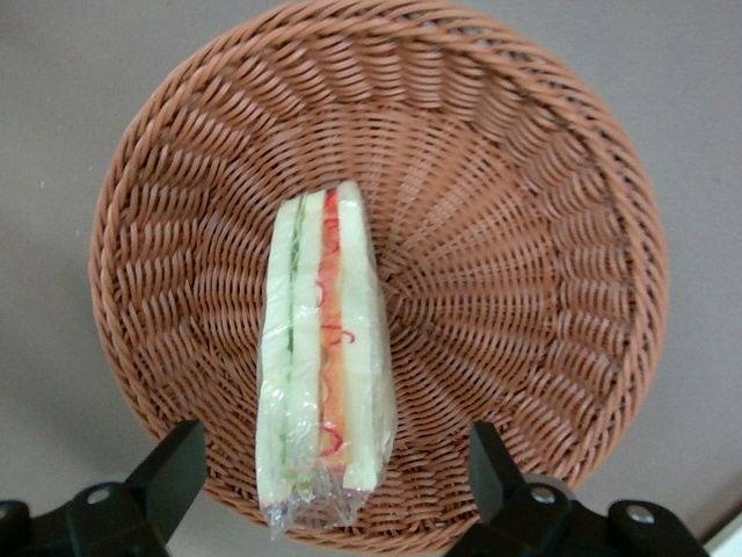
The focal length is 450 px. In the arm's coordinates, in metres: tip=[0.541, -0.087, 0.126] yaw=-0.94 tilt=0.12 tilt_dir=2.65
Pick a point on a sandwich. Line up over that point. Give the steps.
Sandwich: pixel (322, 354)
Going straight down, the gripper lands at: (347, 409)
Error right in the picture ≈ -0.013 m
Error up in the picture ≈ 0.016 m
Picture right, in the arm's axes = (cos(yaw), sin(yaw)) = (cos(-0.94), sin(-0.94)) = (0.590, -0.808)
Picture up, in the arm's axes = (-sin(yaw), cos(yaw)) = (0.808, 0.590)
Move = error right · picture right + error up · picture up = -0.013 · (0.590, -0.808) + 0.016 · (0.808, 0.590) = (0.005, 0.020) m
New position = tip + move = (0.541, -0.087) + (0.005, 0.020) = (0.546, -0.067) m
Distance to move = √(0.005² + 0.020²) = 0.021 m
Already lined up (within 0.02 m)? 0.021 ≥ 0.02, so no
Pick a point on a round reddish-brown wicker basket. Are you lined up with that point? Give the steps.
Round reddish-brown wicker basket: pixel (545, 209)
Going straight down, the gripper lands at: (347, 409)
Error right in the picture ≈ 0.095 m
Error up in the picture ≈ 0.073 m
Picture right, in the arm's axes = (cos(yaw), sin(yaw)) = (cos(-0.94), sin(-0.94)) = (0.590, -0.808)
Picture up, in the arm's axes = (-sin(yaw), cos(yaw)) = (0.808, 0.590)
Move = error right · picture right + error up · picture up = 0.095 · (0.590, -0.808) + 0.073 · (0.808, 0.590) = (0.115, -0.034) m
New position = tip + move = (0.541, -0.087) + (0.115, -0.034) = (0.656, -0.121) m
Distance to move = √(0.115² + (-0.034)²) = 0.120 m
Lined up (within 0.02 m)? 0.120 ≥ 0.02, so no
